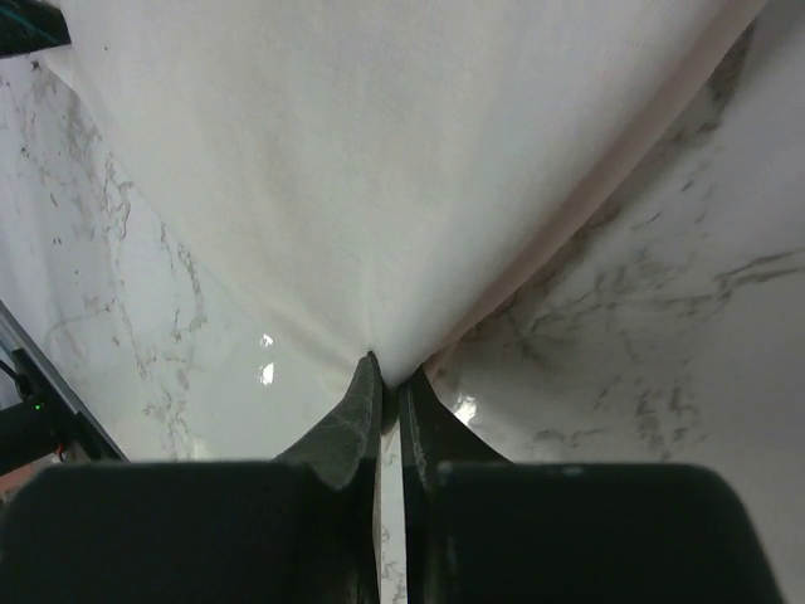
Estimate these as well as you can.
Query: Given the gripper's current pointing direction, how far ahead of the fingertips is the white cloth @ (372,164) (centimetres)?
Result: 3.8
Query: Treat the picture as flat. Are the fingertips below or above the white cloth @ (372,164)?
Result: below
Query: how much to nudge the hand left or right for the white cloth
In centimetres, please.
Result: left by 0.5
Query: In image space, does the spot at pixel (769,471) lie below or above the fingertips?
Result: below
